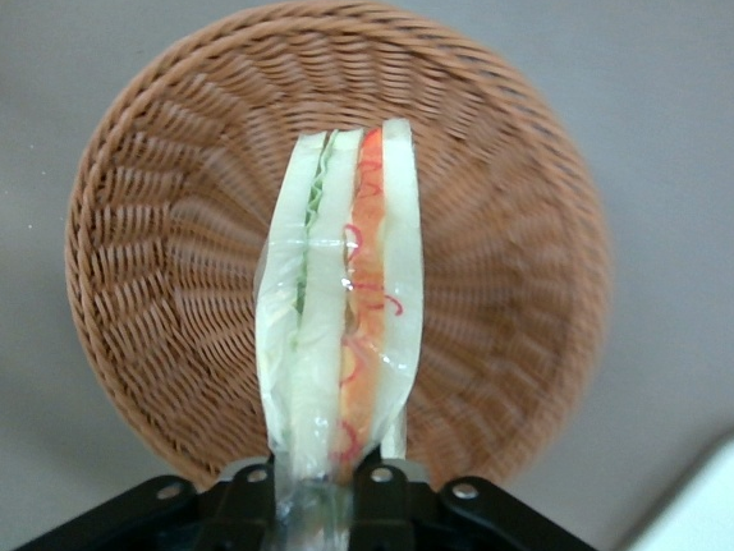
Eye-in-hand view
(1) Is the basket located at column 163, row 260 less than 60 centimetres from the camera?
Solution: yep
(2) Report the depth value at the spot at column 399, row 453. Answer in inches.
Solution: around 5.3 inches
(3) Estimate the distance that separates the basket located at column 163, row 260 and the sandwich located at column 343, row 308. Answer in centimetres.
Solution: around 21.1 centimetres
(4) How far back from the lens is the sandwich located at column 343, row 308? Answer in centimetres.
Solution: around 14.4 centimetres
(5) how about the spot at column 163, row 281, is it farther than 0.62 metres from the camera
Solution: nope
